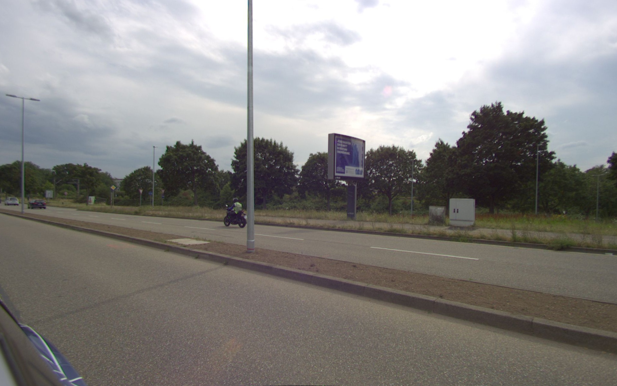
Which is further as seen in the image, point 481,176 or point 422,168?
point 422,168

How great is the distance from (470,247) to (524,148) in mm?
36027

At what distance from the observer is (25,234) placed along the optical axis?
14554mm

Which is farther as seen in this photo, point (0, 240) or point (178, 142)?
point (178, 142)

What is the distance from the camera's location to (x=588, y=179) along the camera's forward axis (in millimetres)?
61949

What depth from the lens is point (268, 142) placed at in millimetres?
55683

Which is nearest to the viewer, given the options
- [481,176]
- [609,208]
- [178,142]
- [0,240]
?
[0,240]

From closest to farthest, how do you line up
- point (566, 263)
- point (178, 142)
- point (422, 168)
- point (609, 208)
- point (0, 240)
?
point (566, 263)
point (0, 240)
point (178, 142)
point (422, 168)
point (609, 208)

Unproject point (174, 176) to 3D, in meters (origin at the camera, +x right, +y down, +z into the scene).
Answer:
(-20.77, -2.42, 51.53)

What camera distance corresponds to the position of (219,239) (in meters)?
12.1

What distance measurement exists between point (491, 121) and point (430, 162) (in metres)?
20.4

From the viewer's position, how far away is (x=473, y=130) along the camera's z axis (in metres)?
42.0

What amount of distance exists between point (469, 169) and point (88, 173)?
63.5 m

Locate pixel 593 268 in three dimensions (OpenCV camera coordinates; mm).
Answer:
(6283, 1613, 6964)

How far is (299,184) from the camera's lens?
173 feet

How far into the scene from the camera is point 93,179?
60877 mm

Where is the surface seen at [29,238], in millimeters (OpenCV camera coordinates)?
(-10782, 1787, 12586)

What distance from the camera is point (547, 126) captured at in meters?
39.7

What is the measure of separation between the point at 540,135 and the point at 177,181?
177 ft

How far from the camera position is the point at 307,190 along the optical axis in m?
54.0

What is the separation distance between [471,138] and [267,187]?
29862 mm

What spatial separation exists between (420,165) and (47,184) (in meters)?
83.3
